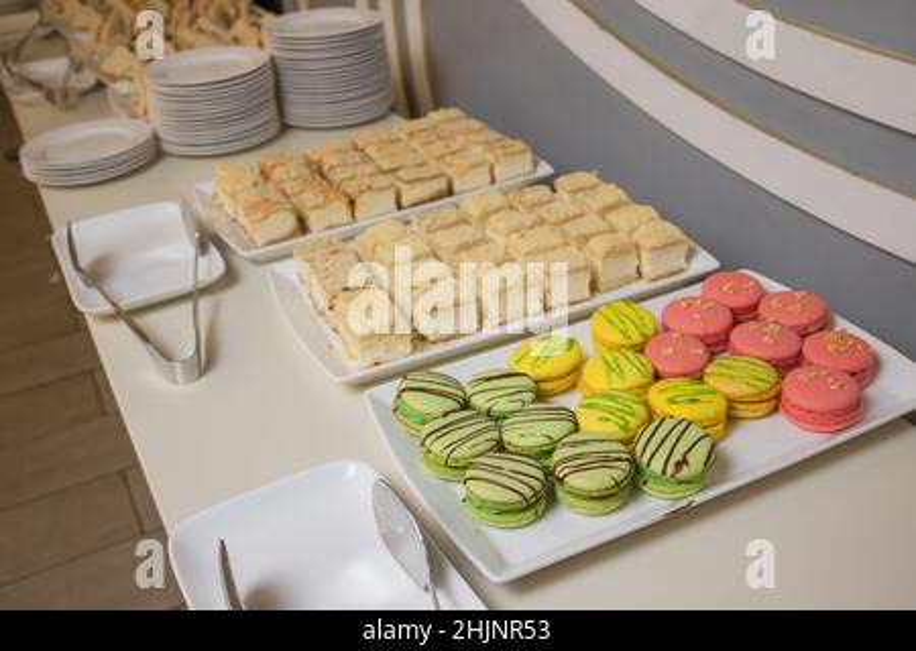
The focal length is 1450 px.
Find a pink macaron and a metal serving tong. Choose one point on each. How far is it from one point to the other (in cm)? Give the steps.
Pink macaron: at (821, 399), depth ≈ 84.9 cm
Metal serving tong: at (155, 352), depth ≈ 96.5 cm
Offset in the image plane ≈ 41.5 cm
Depth offset = 96.5 − 84.9 = 11.6 cm
Straight-line distance = √(offset in the image plane² + depth offset²) = √(41.5² + 11.6²) = 43.1 cm
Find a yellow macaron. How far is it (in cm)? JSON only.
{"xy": [746, 385], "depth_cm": 86.9}
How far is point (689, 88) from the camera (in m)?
1.02
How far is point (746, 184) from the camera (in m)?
1.00
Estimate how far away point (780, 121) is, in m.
0.95
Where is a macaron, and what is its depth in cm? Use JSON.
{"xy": [593, 472], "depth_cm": 80.2}
